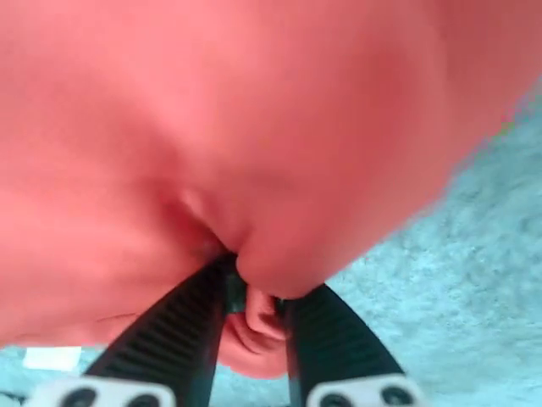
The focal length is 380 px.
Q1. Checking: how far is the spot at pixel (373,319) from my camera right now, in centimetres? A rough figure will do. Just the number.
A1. 16

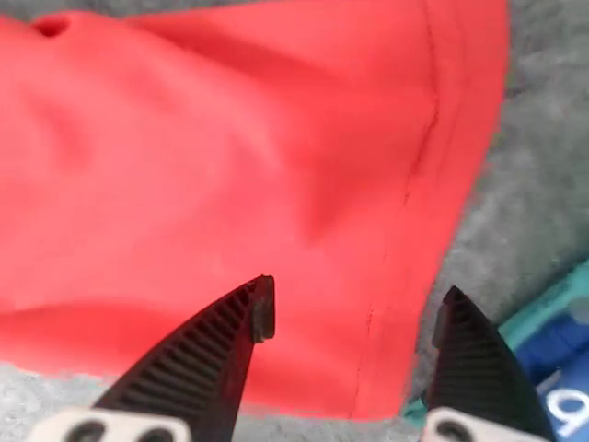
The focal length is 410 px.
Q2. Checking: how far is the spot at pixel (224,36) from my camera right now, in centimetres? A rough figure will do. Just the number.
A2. 11

